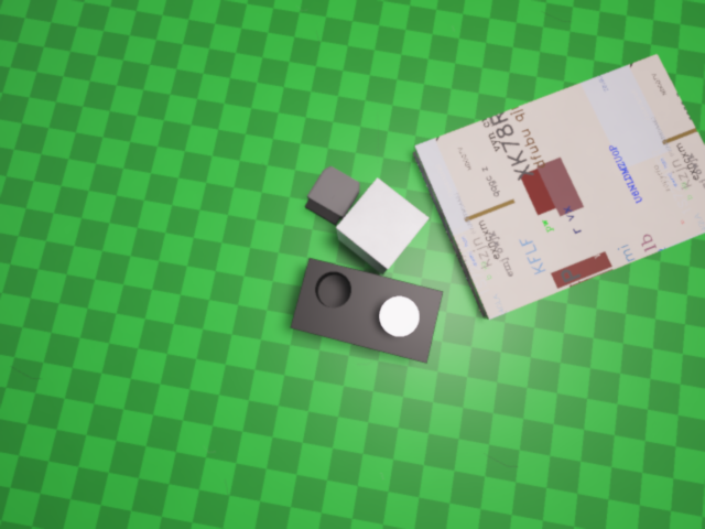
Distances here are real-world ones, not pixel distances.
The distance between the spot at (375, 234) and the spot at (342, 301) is 6.1 centimeters.
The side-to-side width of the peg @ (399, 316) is 2.5 centimeters.
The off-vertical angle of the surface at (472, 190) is 90°.
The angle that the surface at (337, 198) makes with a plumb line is 90°.
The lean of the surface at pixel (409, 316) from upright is 90°.
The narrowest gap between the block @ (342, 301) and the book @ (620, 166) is 3.0 centimeters.
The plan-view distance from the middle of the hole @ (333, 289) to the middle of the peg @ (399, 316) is 4.8 centimeters.
